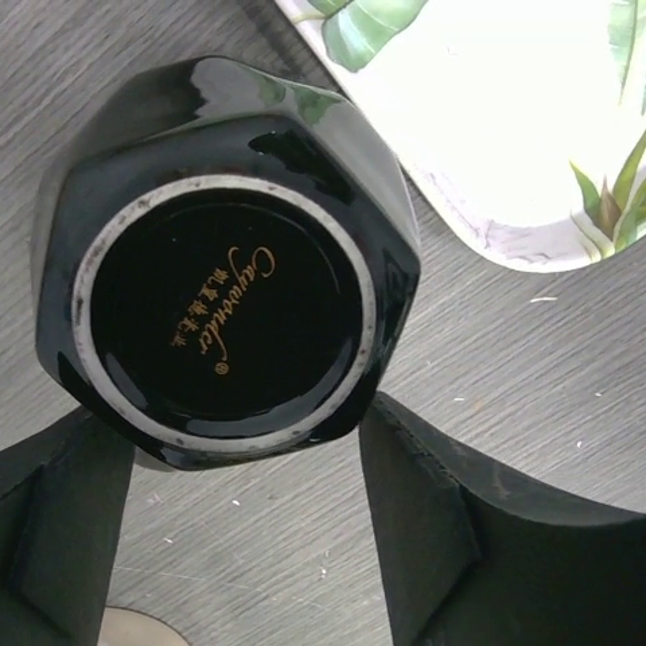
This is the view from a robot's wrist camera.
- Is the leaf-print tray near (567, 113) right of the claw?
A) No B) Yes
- B
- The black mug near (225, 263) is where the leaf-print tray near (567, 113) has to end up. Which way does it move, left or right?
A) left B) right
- A
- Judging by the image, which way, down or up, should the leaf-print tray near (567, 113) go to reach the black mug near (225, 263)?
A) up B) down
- B
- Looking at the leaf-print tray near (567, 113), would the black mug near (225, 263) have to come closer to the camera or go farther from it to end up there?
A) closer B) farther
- B
